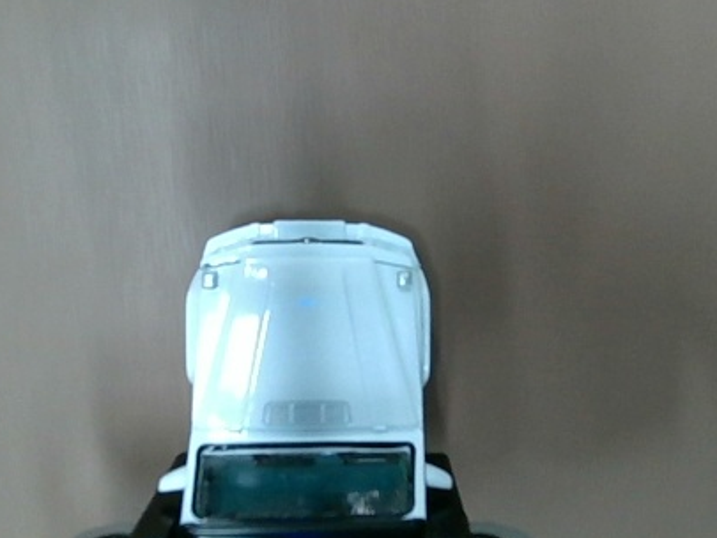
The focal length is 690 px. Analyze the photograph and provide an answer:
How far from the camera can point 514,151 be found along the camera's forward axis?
0.515 feet

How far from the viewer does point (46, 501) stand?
0.530 feet

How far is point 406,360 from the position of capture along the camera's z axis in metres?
0.136

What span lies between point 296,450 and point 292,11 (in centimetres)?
9.4

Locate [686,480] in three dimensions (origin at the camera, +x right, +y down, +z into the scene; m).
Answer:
(0.078, 0.050, 0.167)

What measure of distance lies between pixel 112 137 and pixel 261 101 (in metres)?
0.035

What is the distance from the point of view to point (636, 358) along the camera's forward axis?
0.536 ft

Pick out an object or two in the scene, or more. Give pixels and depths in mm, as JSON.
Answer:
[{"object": "jeep", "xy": [307, 330], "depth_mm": 134}]

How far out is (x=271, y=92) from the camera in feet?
0.503

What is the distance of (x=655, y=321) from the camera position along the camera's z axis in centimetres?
16.3

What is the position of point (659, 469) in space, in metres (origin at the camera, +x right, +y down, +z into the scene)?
(0.072, 0.048, 0.166)

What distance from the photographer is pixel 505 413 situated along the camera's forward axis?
0.536 feet

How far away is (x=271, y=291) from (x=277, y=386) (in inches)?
0.73

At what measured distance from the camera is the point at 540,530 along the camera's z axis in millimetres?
167

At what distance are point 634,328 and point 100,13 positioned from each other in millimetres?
143
